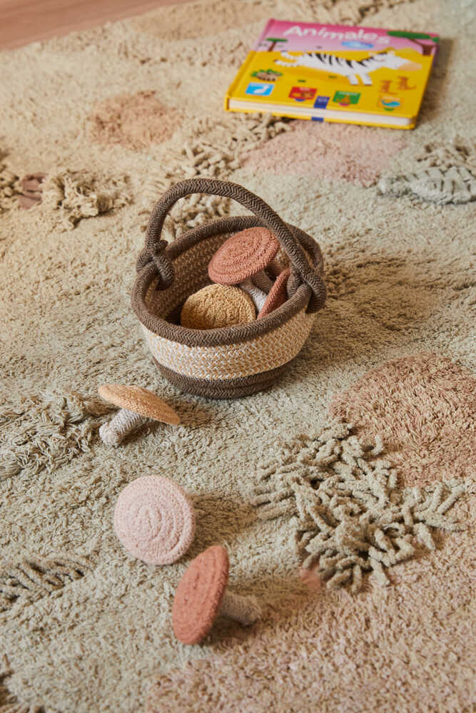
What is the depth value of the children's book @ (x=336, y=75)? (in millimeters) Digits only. 1575
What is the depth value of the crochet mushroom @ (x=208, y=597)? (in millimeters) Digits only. 932
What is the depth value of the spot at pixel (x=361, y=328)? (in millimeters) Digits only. 1234
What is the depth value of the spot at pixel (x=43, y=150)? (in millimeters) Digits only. 1520
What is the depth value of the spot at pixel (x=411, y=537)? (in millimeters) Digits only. 1023
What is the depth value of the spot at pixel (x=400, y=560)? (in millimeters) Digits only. 1009
